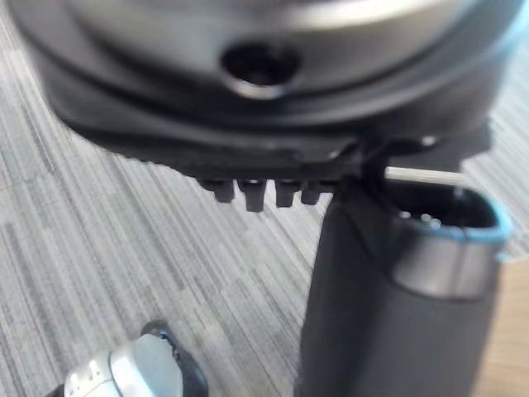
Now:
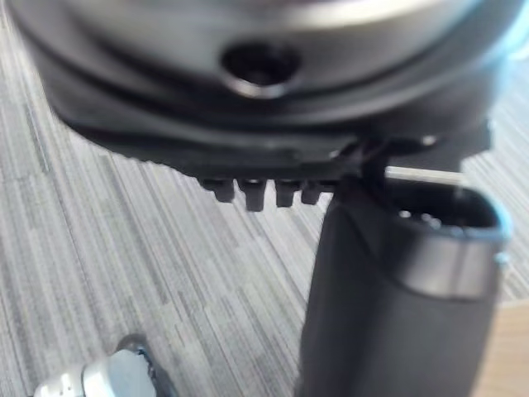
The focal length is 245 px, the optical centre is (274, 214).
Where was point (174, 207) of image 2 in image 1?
[181, 196]
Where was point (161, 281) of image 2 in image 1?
[176, 269]
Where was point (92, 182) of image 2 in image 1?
[97, 178]
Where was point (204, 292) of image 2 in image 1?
[219, 276]
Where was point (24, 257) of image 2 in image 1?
[42, 256]
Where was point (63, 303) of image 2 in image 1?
[85, 297]
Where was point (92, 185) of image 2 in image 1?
[99, 181]
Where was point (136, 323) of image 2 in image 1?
[157, 310]
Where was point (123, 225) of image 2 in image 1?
[133, 217]
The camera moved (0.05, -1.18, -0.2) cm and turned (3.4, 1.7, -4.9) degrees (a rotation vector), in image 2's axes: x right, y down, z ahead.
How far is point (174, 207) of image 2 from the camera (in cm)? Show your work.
Match in image 1: (181, 196)
Lens distortion: small
With the camera's turn undone = (181, 196) rotated by (-3.4, -1.7, 4.9) degrees = (174, 202)
Disparity in y = 202 − 207 = -5 px, too small to triangulate
Depth by eye ≈ 62.4 cm
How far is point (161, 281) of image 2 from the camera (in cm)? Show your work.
Match in image 1: (176, 269)
Lens distortion: small
With the camera's turn undone = (176, 269) rotated by (-3.4, -1.7, 4.9) degrees = (161, 276)
Disparity in y = 276 − 281 = -5 px, too small to triangulate
Depth by eye ≈ 54.9 cm
